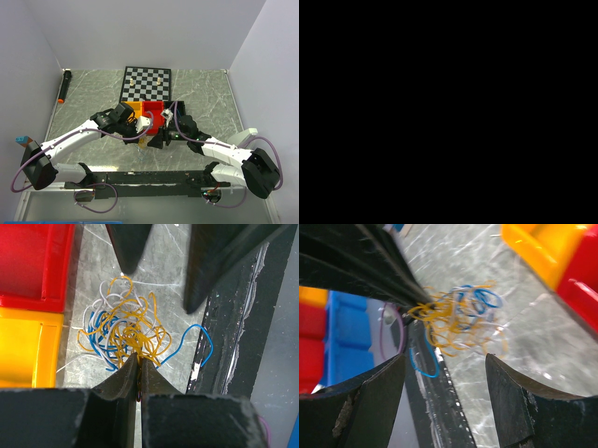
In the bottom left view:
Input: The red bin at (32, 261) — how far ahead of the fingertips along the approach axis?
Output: 14.2 cm
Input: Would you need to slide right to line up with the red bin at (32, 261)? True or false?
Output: false
